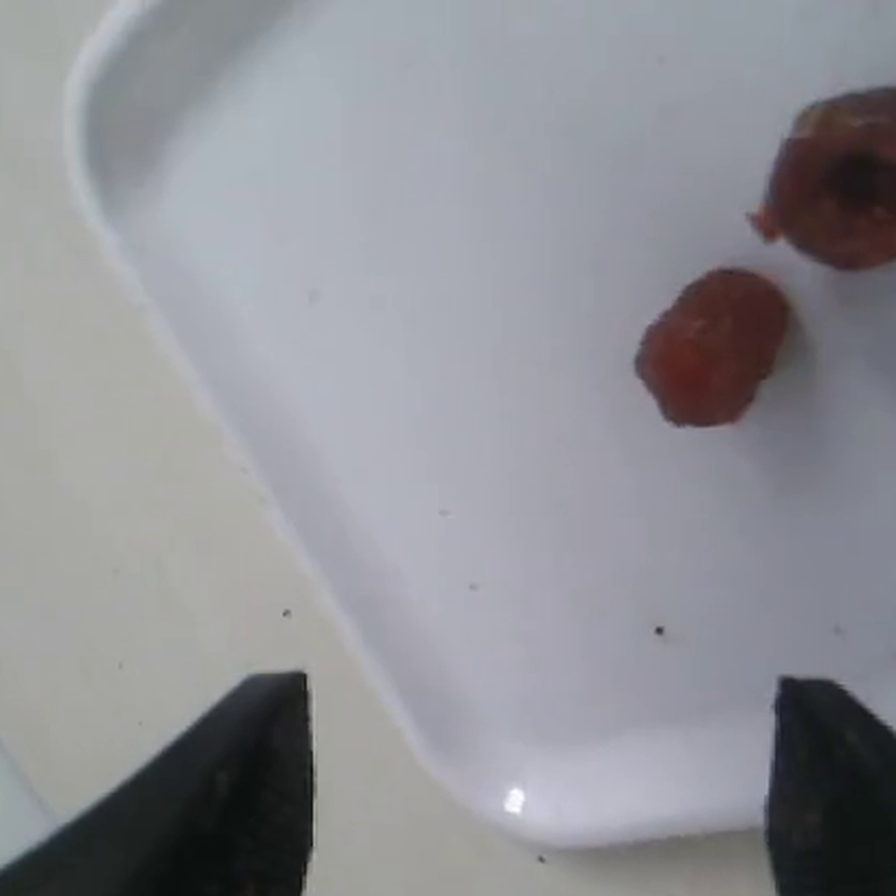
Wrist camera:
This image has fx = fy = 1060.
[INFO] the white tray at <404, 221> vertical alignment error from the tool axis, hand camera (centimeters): up 4.6
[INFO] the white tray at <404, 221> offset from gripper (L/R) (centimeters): left 2.6
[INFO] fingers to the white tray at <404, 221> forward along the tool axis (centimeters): 9.9
